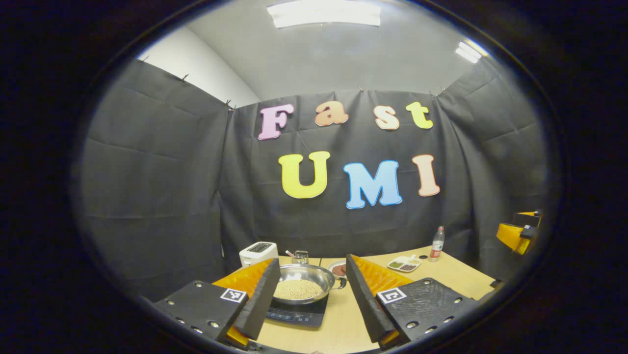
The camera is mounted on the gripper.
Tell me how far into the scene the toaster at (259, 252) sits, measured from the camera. about 646 mm
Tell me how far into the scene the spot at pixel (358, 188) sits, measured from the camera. about 965 mm
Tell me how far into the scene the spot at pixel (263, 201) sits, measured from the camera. about 1033 mm
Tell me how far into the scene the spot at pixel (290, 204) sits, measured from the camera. about 1009 mm
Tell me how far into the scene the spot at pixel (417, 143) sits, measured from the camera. about 956 mm
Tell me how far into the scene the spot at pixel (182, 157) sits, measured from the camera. about 792 mm
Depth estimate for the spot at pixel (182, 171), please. about 778 mm
